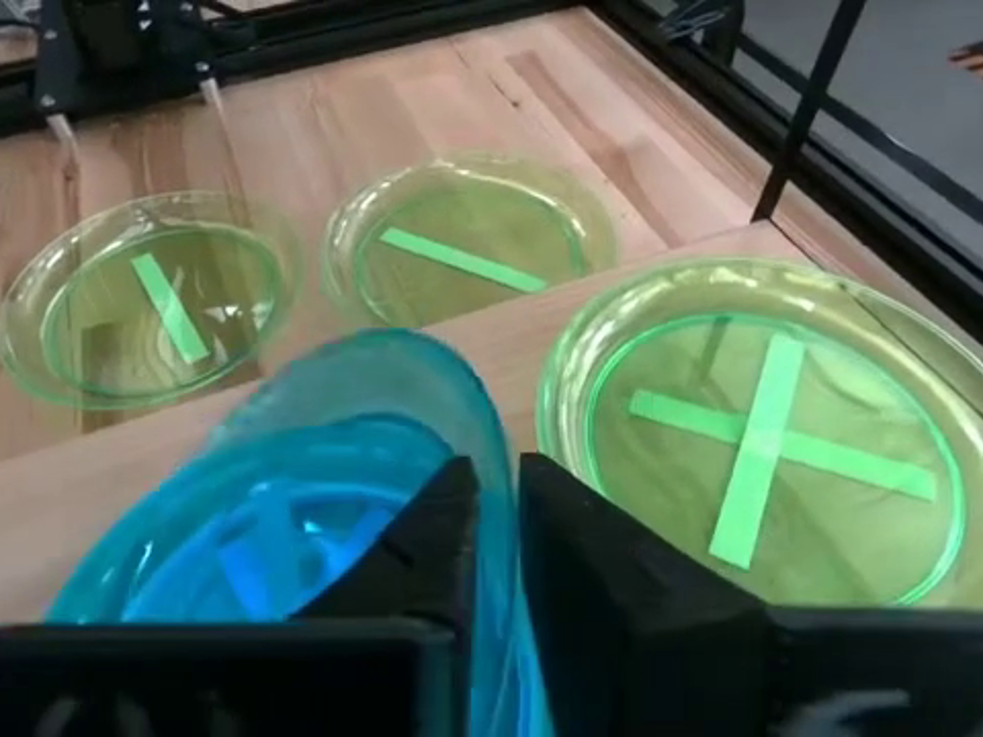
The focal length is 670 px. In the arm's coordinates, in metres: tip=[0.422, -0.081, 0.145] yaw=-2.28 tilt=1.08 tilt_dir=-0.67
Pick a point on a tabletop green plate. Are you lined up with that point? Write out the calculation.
Tabletop green plate: pixel (478, 226)
Where the gripper would land if lowered straight down: (500, 724)
Offset right in the picture ≈ 0.004 m
Offset up in the picture ≈ 0.256 m
Picture right, in the arm's axes = (cos(yaw), sin(yaw)) = (cos(-2.28), sin(-2.28)) = (-0.651, -0.759)
Picture up, in the arm's axes = (-sin(yaw), cos(yaw)) = (0.759, -0.651)
Move = offset right * picture right + offset up * picture up = 0.004 * (-0.651, -0.759) + 0.256 * (0.759, -0.651) = (0.192, -0.170) m
New position = tip + move = (0.422, -0.081) + (0.192, -0.170) = (0.614, -0.251) m
Distance to move = sqrt(0.192^2 + (-0.170)^2) = 0.256 m
Lined up (within 0.02 m)? 0.256 >= 0.02, so no
